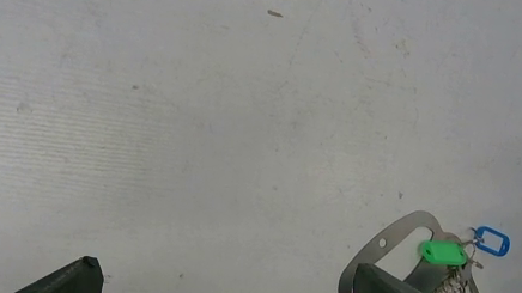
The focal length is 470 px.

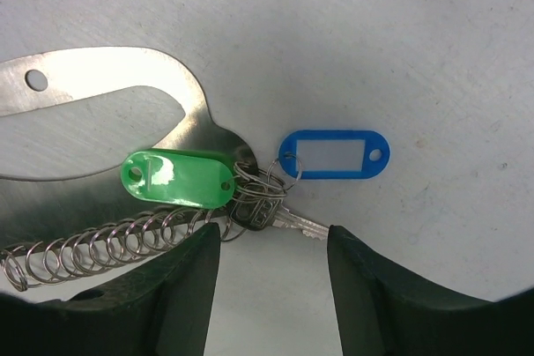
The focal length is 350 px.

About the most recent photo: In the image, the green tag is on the left.
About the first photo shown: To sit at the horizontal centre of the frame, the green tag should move left.
